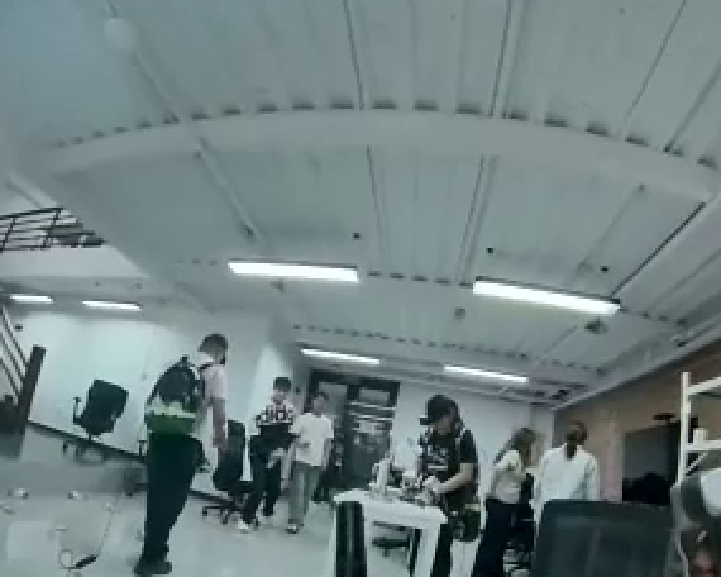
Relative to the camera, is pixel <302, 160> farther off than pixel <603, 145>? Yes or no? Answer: yes
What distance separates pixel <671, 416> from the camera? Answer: 2.75 metres
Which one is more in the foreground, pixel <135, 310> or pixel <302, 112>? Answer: pixel <302, 112>
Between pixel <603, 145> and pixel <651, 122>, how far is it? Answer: 0.29 metres
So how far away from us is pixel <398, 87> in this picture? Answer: 2.10 metres
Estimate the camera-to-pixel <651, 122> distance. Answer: 1.82 metres
